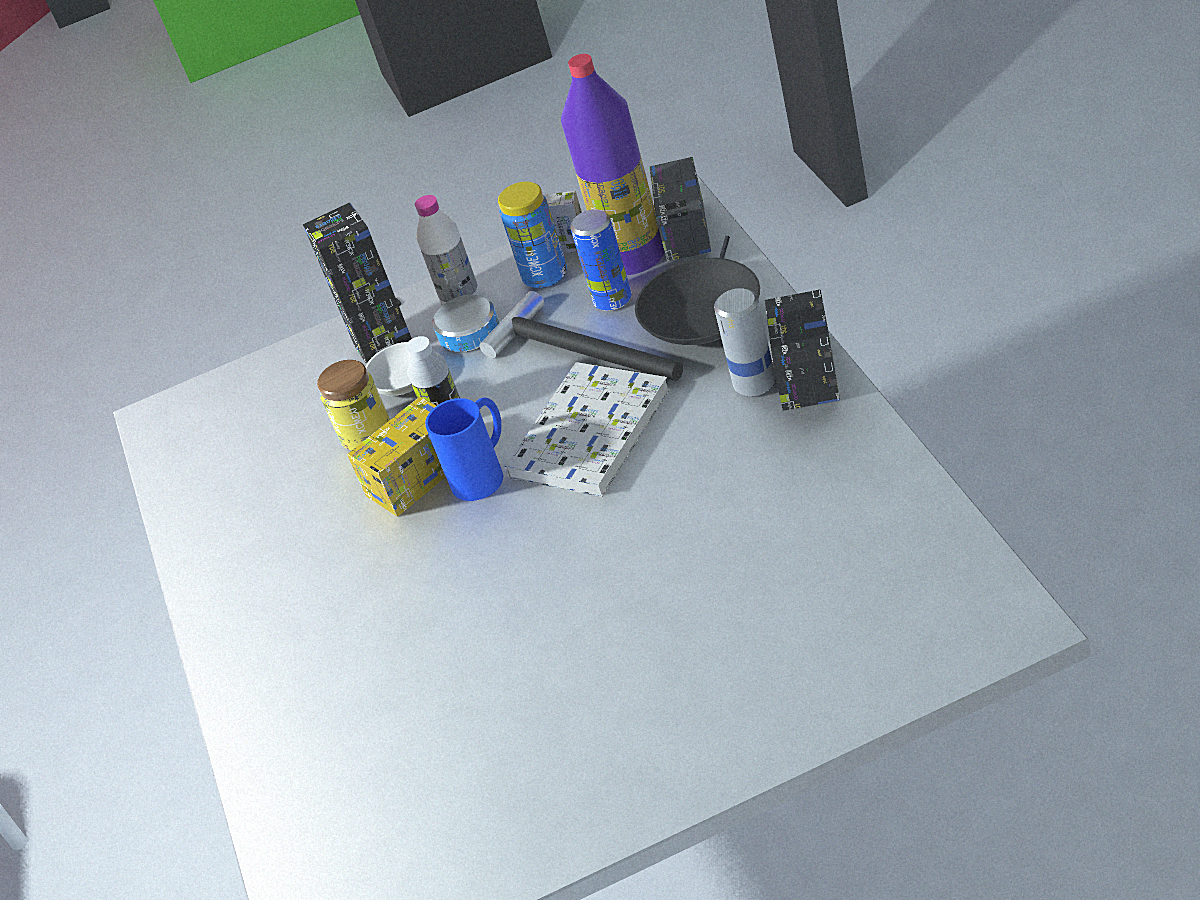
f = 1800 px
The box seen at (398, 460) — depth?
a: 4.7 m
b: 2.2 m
b
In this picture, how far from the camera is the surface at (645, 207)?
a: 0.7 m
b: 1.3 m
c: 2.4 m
c
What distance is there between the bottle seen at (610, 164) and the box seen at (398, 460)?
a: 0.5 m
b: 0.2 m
a
